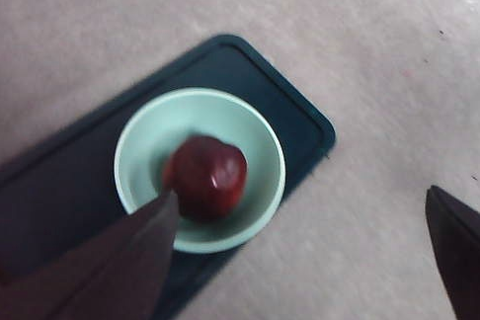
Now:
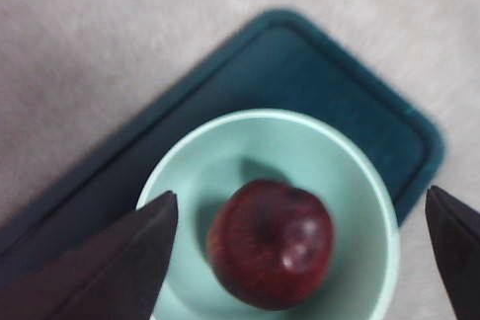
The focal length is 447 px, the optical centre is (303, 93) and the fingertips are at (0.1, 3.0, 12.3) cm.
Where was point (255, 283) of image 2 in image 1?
[193, 194]
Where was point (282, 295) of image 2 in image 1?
[211, 203]
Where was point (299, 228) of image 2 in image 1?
[223, 160]
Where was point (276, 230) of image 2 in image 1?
[208, 160]
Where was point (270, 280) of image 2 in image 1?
[202, 191]
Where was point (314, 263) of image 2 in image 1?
[232, 184]
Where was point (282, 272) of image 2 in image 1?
[211, 187]
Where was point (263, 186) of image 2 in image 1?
[203, 138]
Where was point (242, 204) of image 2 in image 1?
[188, 147]
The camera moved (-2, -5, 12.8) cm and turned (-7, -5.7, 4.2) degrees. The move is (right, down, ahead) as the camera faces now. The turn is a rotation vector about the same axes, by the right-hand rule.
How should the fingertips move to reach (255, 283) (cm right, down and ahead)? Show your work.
Same point in image 1: (193, 194)
Lens distortion: small
Corrected for the turn = (193, 194) rotated by (7, 5.7, -4.2) degrees = (246, 142)
Parallax in y = 142 − 283 = -141 px
Pixels from centre = 142 − 93 = 49 px
Depth = (focal length × move down − pixels from centre × move ahead) ÷ parallax = (447 × (-5) − 49 × 12.8) ÷ (-141) = (-2235 − 627.2) ÷ (-141) = -2862.2 ÷ (-141) = 20.3 cm
Right of the camera = (x − centre x) × depth ÷ focal length = (255 − 303) × 20.3 ÷ 447 = -2.2 cm
Down from the camera = (y − centre y) × depth ÷ focal length = (283 − 93) × 20.3 ÷ 447 = 8.6 cm
From the fingertips = (right, down, depth) − fingertips = (-2.2, 8.6, 20.3) − (0.1, 3.0, 12.3) = (-2.3, 5.6, 8.0) cm
Between the fingers? no
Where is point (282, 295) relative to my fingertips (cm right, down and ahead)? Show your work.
Same point in image 1: (211, 203)
Lens distortion: small
Corrected for the turn = (211, 203) rotated by (7, 5.7, -4.2) degrees = (264, 150)
Parallax in y = 150 − 295 = -145 px
Pixels from centre = 150 − 93 = 57 px
Depth = (focal length × move down − pixels from centre × move ahead) ÷ parallax = (447 × (-5) − 57 × 12.8) ÷ (-145) = (-2235 − 729.6) ÷ (-145) = -2964.6 ÷ (-145) = 20.4 cm
Right of the camera = (x − centre x) × depth ÷ focal length = (282 − 303) × 20.4 ÷ 447 = -1.0 cm
Down from the camera = (y − centre y) × depth ÷ focal length = (295 − 93) × 20.4 ÷ 447 = 9.2 cm
From the fingertips = (right, down, depth) − fingertips = (-1.0, 9.2, 20.4) − (0.1, 3.0, 12.3) = (-1.1, 6.2, 8.1) cm
Between the fingers? no
